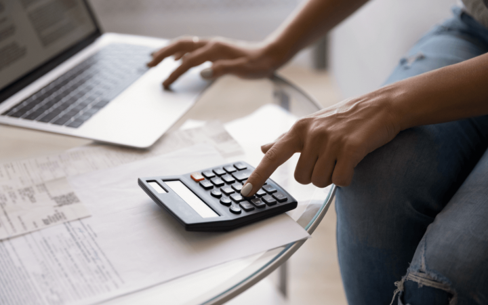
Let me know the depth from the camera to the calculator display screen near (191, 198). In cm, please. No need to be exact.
55 centimetres
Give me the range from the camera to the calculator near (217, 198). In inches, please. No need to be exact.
22 inches
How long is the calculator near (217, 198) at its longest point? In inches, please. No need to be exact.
6 inches
